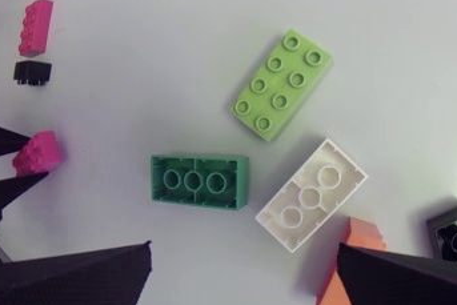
Given the cream brick at [311, 196] and the green brick at [196, 179], return the one closer to the camera.
=> The cream brick, it seems.
How long is the lime brick at [284, 79] in reality (millimetres)?
=> 63 mm, roughly.
